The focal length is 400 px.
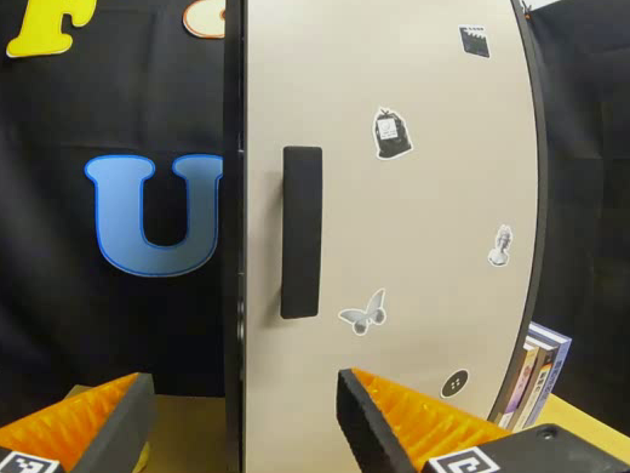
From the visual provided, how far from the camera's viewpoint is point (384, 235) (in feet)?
1.198

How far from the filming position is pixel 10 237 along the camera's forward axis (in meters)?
0.648

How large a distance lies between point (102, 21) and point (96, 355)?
89.4cm

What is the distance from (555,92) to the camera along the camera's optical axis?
3.454 feet

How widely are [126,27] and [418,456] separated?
0.962 m

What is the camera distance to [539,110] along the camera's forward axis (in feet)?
1.352

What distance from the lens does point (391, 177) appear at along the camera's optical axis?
14.05 inches

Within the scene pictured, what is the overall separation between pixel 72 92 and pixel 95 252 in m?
0.405

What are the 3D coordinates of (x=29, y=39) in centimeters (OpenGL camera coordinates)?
(-64.3, 50.8, -60.0)

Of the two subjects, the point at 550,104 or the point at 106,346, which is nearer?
the point at 106,346

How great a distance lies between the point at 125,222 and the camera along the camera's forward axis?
2.387 ft

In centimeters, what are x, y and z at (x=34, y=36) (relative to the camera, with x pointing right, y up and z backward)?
(-63.2, 51.5, -60.4)

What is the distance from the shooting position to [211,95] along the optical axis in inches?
30.30

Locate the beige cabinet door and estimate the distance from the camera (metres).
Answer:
(401, 214), 0.367 metres

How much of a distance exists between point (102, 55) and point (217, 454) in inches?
37.95

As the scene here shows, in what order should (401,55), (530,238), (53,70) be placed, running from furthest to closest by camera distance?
(53,70), (530,238), (401,55)

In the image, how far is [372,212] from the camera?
1.170 feet

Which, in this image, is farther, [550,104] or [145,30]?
[550,104]
